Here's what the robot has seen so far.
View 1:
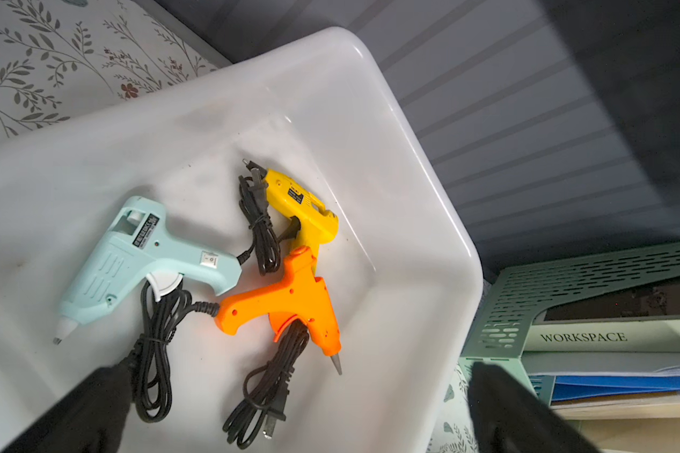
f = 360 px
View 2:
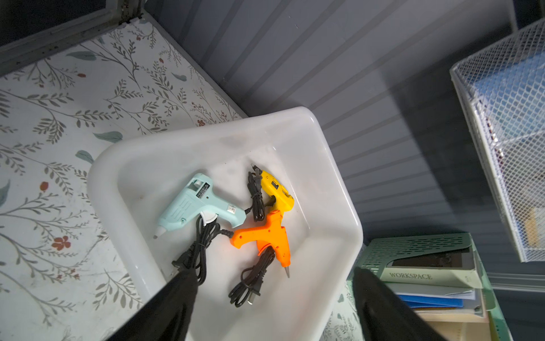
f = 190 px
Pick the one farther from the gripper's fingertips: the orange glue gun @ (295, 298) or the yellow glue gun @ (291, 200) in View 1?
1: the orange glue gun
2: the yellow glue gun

2

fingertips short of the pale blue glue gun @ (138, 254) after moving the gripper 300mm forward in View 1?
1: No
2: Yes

1

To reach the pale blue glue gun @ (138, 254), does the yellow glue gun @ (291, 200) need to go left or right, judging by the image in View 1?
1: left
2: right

1

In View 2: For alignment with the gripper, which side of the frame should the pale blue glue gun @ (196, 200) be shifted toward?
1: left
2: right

2

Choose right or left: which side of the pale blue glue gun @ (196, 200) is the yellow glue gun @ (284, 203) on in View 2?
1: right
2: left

1

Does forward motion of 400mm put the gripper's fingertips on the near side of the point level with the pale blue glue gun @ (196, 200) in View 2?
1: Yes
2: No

2

